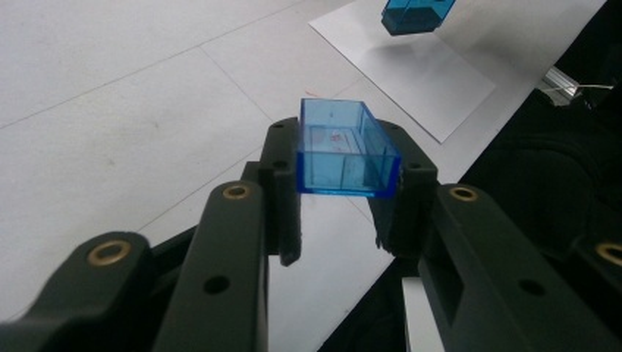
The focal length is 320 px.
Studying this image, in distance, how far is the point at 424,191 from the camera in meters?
0.089

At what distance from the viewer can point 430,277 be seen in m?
0.082

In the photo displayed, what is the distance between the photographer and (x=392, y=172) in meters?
0.089

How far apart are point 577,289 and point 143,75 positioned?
0.763 feet

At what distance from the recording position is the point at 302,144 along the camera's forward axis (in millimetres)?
97

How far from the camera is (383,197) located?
0.093 meters

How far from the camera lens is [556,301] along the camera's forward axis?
5.1 centimetres

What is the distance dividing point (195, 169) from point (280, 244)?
0.369 feet

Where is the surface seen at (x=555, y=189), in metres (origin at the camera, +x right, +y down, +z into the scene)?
(0.185, 0.011, 0.237)

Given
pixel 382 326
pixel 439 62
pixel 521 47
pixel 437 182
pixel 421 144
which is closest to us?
pixel 437 182

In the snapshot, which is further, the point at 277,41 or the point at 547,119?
the point at 547,119

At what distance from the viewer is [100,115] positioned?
0.186 m

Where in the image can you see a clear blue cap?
(342, 148)

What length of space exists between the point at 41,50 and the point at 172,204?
13.2 cm

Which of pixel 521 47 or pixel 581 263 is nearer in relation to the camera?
pixel 581 263

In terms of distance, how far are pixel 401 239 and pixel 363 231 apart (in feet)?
0.333

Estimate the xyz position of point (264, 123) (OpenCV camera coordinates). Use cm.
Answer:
(-3.0, -3.4, 21.2)

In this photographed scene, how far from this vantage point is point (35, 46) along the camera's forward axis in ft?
0.640
